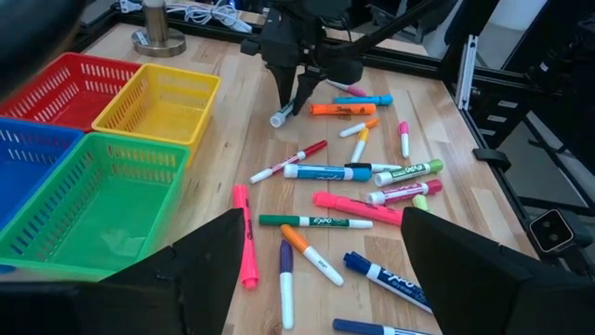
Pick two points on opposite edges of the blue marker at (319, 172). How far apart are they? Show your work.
Physical size ≈ 12.1 cm
Endpoints: (283, 170), (371, 175)
Size in pixels = √((371 - 283)² + (175 - 170)²) = 88 px
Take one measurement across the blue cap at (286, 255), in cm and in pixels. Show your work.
Physical size ≈ 3.3 cm
Endpoints: (286, 241), (286, 272)
Size in pixels = 272 - 241 = 31 px
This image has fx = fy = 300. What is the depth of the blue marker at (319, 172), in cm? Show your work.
Depth = focal length × physical size / size in pixels = 300 × 12.1 / 88 = 41.2 cm
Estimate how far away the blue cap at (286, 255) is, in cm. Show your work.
Depth = focal length × physical size / size in pixels = 300 × 3.3 / 31 = 31.9 cm
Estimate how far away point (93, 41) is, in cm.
55.8
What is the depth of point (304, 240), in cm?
33.2
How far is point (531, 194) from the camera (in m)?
1.804
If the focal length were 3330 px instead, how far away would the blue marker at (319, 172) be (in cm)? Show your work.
Depth = focal length × physical size / size in pixels = 3330 × 12.1 / 88 = 457.9 cm
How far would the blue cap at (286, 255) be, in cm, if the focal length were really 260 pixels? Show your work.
Depth = focal length × physical size / size in pixels = 260 × 3.3 / 31 = 27.7 cm
